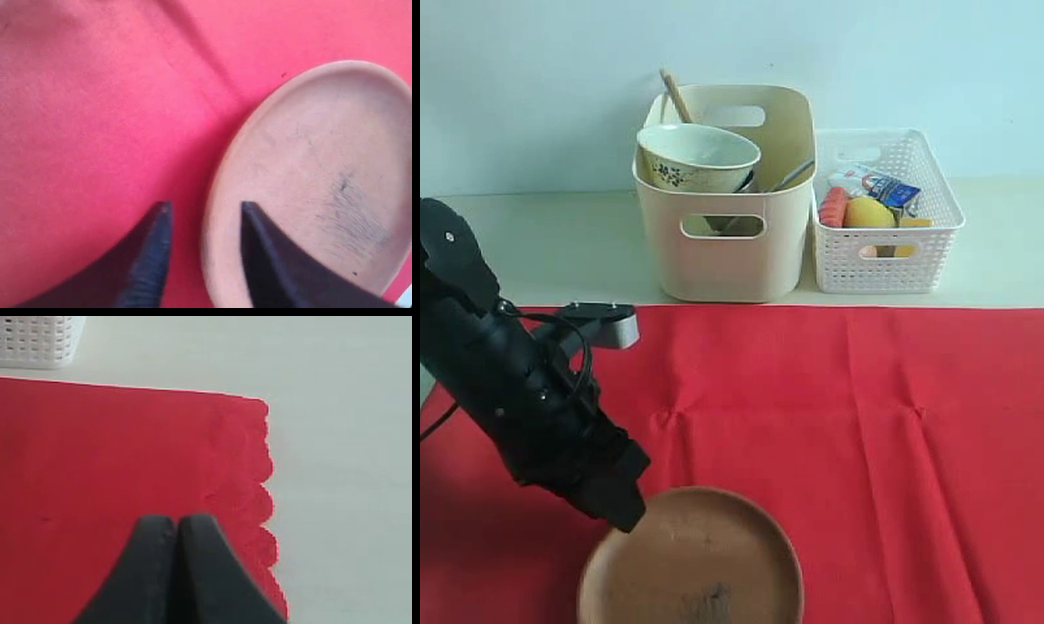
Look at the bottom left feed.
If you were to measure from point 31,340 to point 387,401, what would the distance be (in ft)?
0.849

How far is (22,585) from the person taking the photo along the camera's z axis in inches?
12.71

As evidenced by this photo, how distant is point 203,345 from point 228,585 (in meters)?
0.442

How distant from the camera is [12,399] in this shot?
427 mm

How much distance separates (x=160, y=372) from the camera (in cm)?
48.5

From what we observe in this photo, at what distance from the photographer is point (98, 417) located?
16.65 inches

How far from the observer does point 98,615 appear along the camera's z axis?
0.280 feet

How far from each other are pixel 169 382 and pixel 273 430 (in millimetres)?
87

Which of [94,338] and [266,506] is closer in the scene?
[266,506]

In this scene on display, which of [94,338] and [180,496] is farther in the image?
[94,338]

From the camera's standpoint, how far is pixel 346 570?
35.9 centimetres

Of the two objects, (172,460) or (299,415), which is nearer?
(172,460)

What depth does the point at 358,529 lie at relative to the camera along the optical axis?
38.2 centimetres

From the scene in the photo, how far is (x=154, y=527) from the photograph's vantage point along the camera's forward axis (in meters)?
0.111

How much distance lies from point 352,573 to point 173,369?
0.209m

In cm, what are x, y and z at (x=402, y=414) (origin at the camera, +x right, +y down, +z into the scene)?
(13.7, -4.0, 47.3)

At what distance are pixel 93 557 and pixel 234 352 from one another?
0.236m

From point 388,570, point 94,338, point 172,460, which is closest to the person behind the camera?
point 388,570

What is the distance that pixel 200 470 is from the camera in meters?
0.395

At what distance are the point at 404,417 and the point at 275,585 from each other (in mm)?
189

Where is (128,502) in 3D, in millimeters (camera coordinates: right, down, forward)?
(-43, 18, 370)

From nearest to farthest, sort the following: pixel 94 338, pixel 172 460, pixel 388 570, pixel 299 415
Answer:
pixel 388 570, pixel 172 460, pixel 299 415, pixel 94 338

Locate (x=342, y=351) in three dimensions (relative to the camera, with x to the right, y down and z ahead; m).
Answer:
(0.110, -0.096, 0.532)
